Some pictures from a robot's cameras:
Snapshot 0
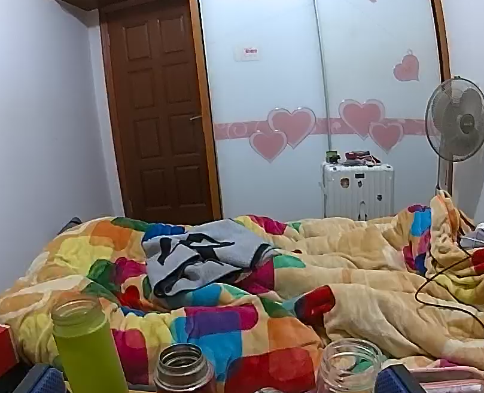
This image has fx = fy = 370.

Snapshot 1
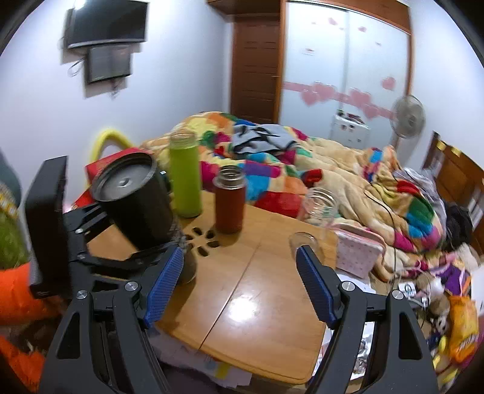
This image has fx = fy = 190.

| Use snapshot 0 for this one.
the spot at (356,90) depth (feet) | 7.0 |
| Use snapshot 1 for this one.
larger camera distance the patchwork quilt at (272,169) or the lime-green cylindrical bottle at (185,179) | patchwork quilt |
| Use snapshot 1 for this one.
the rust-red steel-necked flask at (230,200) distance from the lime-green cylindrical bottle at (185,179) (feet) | 0.3 |
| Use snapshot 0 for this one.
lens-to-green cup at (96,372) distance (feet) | 1.0 |
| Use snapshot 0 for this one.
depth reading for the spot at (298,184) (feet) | 7.5 |
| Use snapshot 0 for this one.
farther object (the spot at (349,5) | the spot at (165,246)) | spot at (349,5) |
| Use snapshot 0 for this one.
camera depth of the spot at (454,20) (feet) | 5.9 |
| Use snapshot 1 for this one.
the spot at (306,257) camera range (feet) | 0.3 |
